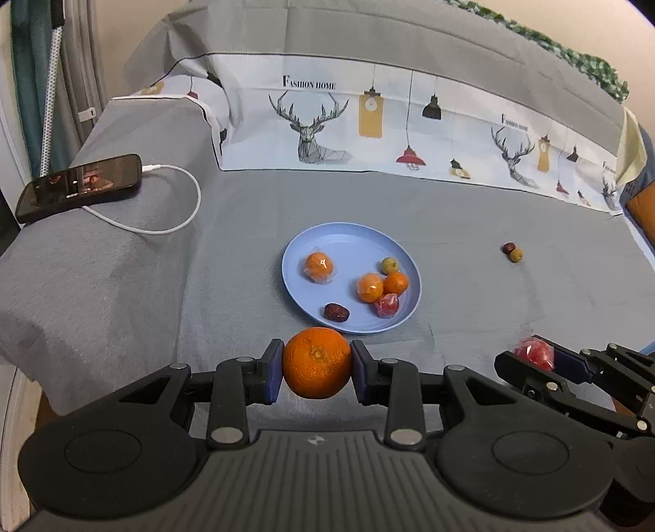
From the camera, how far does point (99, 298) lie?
0.207 m

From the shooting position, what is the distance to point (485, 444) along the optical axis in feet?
0.170

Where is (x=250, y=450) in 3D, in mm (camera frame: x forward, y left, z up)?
(55, 14, -37)

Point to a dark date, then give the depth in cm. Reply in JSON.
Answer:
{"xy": [337, 312], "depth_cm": 37.6}

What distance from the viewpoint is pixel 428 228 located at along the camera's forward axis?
53.5 cm

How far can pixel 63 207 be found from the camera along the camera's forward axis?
230 millimetres

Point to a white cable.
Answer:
[190, 217]

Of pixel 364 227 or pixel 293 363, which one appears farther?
pixel 364 227

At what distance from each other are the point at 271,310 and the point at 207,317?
3.27 inches

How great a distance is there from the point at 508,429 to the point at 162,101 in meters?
0.582

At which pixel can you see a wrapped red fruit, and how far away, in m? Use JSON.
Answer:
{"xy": [387, 305], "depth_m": 0.383}

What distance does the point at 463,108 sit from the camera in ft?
2.156

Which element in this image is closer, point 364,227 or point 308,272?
point 308,272

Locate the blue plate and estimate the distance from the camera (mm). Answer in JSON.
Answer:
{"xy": [360, 233], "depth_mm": 477}

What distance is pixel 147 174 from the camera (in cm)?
30.4

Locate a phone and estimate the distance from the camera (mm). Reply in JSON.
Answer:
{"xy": [80, 186], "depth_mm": 246}

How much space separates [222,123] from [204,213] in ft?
0.743

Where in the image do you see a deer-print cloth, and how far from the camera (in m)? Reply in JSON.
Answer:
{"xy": [369, 123], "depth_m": 0.666}

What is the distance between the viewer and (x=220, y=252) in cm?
44.0

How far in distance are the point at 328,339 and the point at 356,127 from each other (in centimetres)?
65.9

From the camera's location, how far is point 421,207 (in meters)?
0.576

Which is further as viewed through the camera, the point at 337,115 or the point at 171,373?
the point at 337,115

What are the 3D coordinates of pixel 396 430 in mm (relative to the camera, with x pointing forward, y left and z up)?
(62, -18, -36)
